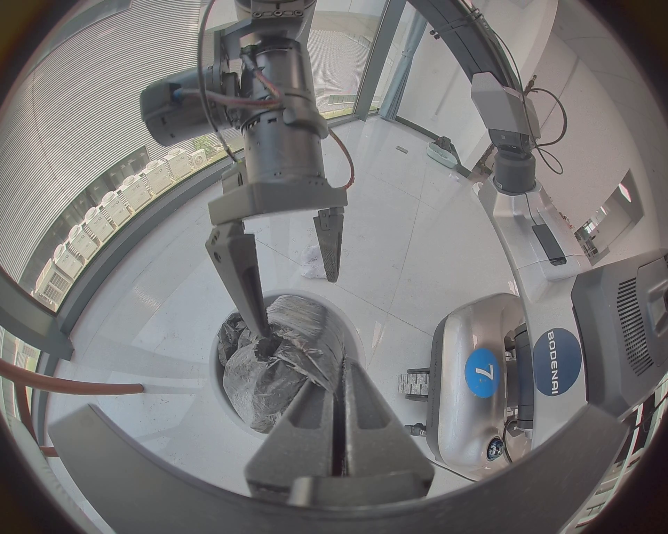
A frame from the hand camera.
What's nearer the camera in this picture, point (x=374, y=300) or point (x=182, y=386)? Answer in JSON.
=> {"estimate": "point (x=182, y=386)"}
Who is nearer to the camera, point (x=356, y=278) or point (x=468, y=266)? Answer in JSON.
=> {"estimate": "point (x=356, y=278)"}
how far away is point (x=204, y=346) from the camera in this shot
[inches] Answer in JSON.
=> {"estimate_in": 16}
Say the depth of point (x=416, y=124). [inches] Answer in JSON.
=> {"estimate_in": 88}
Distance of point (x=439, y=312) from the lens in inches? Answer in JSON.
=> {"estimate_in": 24}
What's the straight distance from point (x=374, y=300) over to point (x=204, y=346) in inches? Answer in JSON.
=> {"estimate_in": 21}
